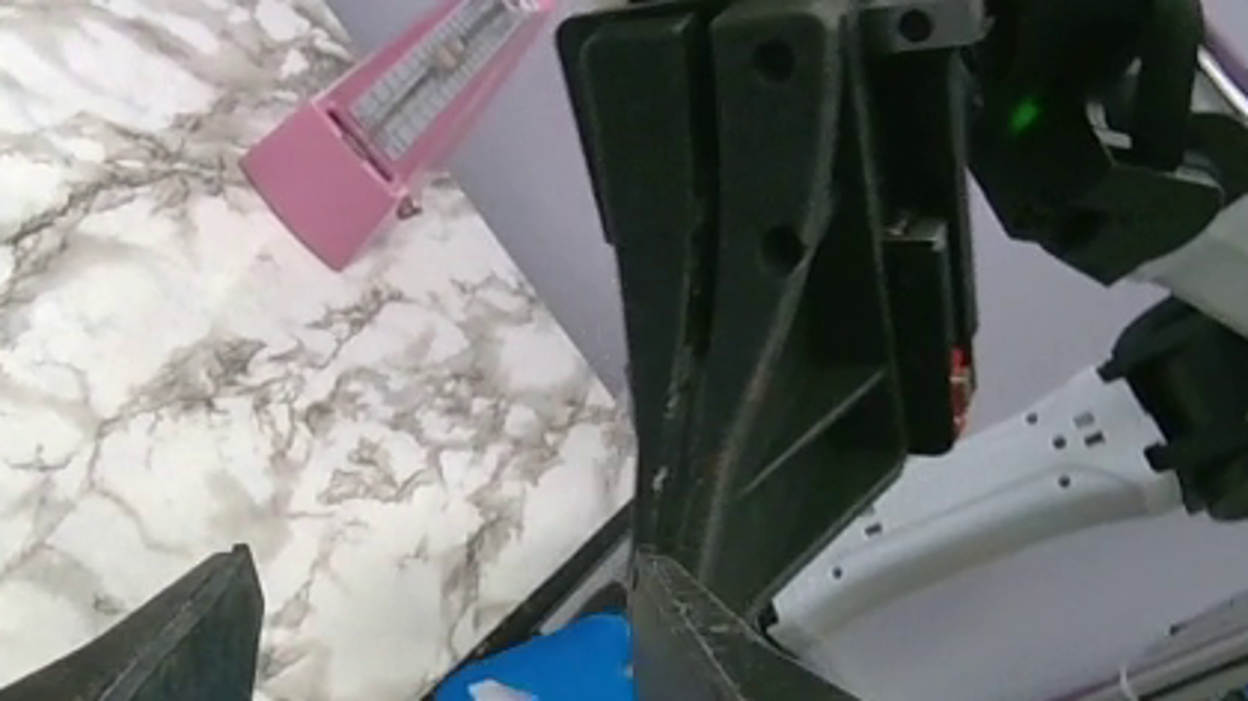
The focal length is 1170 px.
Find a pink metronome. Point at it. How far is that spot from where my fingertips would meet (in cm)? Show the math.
Where the fingertips would meet: pixel (442, 583), depth ~ 14.9 cm
Pink metronome: pixel (355, 152), depth ~ 70.1 cm
Ahead = object depth - fingertip depth = 70.1 - 14.9 = 55.2 cm
Right of the fingertips ~ -7.6 cm
Down from the fingertips ~ -18.9 cm
Distance = sqrt(ahead**2 + right**2 + down**2) = sqrt(55.2**2 + (-7.6)**2 + (-18.9)**2) = 58.8 cm
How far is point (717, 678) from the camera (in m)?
0.10
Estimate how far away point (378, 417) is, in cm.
69.6
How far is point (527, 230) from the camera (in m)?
0.92
